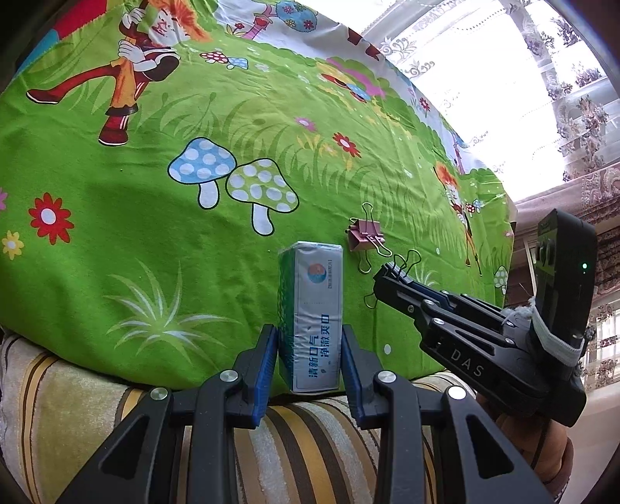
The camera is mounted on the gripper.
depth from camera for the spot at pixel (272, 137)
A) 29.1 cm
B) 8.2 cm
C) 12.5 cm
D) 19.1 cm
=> D)
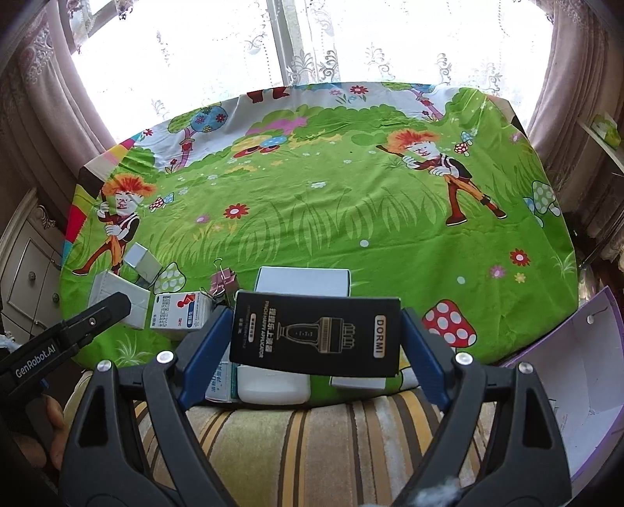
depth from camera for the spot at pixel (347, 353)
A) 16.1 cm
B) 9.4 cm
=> B)
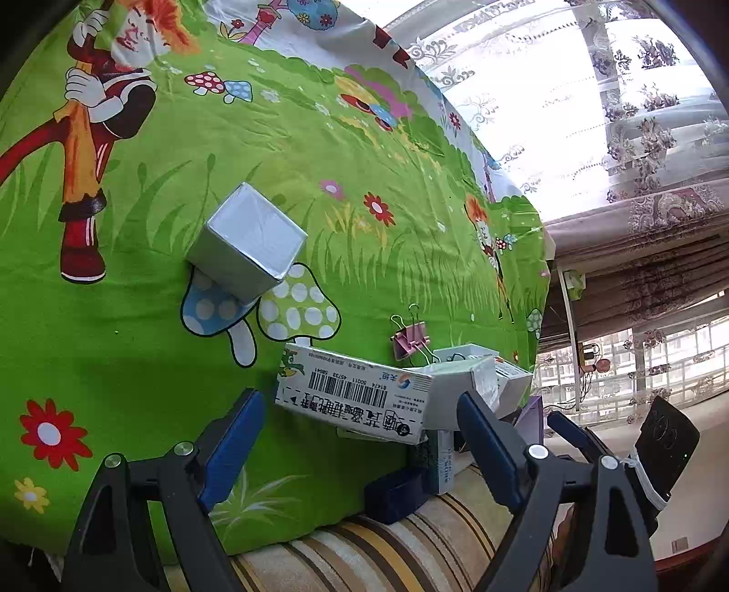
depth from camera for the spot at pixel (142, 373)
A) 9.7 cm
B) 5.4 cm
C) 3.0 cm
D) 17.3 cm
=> A)
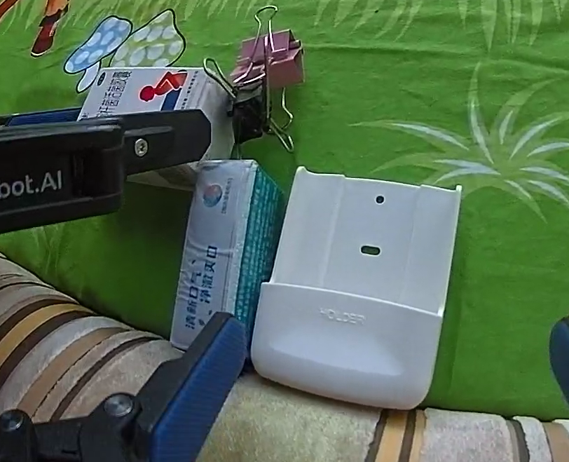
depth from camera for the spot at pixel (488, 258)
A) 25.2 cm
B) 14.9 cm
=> B)
